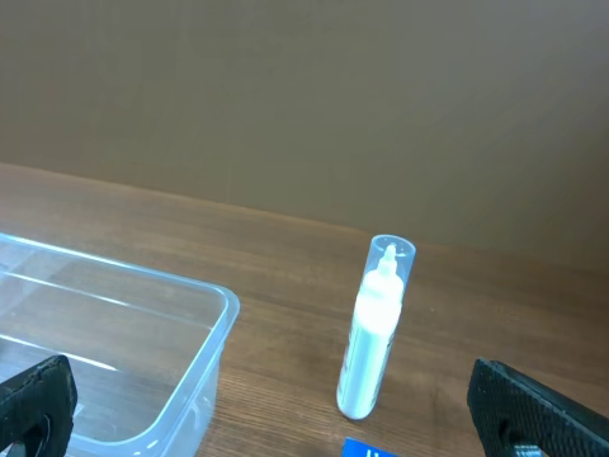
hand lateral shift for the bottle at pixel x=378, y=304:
6.2 centimetres right
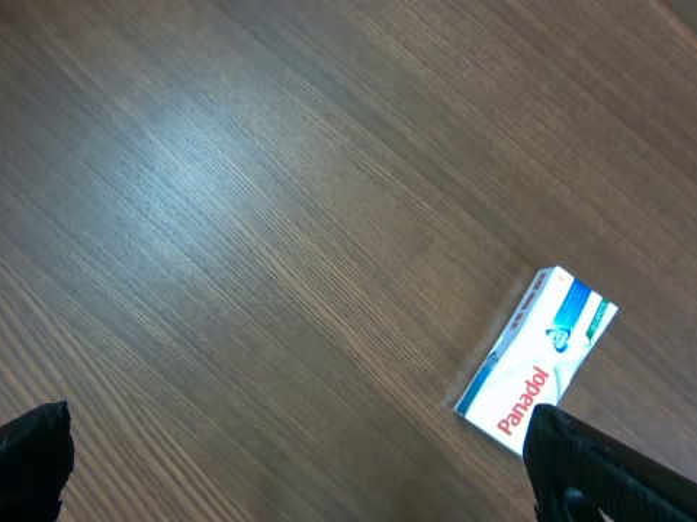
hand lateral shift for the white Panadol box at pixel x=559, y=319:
17.1 centimetres right
